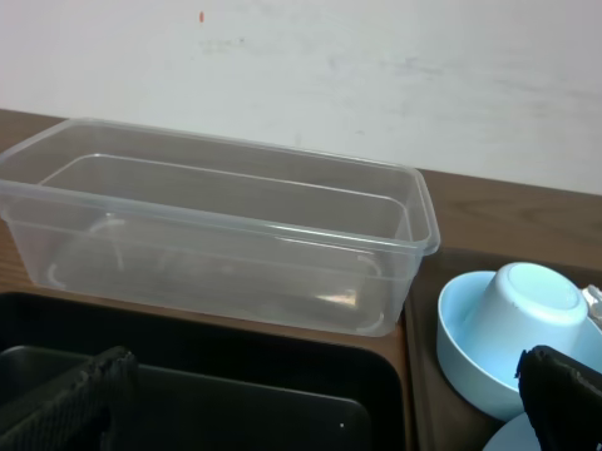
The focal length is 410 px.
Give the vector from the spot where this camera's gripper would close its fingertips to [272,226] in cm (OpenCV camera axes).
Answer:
(-2.4, -3.4, 17.7)

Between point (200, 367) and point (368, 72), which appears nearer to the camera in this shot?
point (200, 367)

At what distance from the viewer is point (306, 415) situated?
0.855ft

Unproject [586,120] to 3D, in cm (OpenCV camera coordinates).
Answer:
(40.4, -14.9, 54.7)

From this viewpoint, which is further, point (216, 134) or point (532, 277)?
point (216, 134)

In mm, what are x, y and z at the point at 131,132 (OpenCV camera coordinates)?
(-159, -88, 392)

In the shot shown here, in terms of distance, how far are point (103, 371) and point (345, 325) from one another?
0.818 ft

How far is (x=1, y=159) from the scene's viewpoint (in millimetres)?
297

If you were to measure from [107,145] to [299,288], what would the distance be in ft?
0.786

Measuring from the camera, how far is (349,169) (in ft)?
1.260

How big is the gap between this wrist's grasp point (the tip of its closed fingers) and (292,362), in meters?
0.179

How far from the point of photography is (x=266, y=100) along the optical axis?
0.594 m

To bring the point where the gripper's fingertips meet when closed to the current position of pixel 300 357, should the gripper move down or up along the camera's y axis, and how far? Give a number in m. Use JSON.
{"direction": "down", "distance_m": 0.051}

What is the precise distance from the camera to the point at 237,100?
0.600 meters

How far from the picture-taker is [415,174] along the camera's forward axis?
0.363m

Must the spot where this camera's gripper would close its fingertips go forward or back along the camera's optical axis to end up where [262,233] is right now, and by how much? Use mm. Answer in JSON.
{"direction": "forward", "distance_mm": 180}

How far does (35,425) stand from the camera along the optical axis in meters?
0.068

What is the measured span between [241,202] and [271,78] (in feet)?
0.811

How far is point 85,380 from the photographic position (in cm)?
8.0

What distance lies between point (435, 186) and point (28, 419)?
56.0 cm

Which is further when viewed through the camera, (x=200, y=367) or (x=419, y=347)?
(x=419, y=347)

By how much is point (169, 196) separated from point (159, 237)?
0.135 m

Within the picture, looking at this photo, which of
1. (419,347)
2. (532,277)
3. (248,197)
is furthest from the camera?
(248,197)

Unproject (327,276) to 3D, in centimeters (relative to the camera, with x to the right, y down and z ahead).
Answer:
(2.0, 3.7, 29.5)

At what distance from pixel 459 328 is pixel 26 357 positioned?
29.8cm

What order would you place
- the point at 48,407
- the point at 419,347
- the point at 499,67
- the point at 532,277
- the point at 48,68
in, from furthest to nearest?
the point at 48,68, the point at 499,67, the point at 419,347, the point at 532,277, the point at 48,407

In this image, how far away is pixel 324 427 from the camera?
0.254 metres
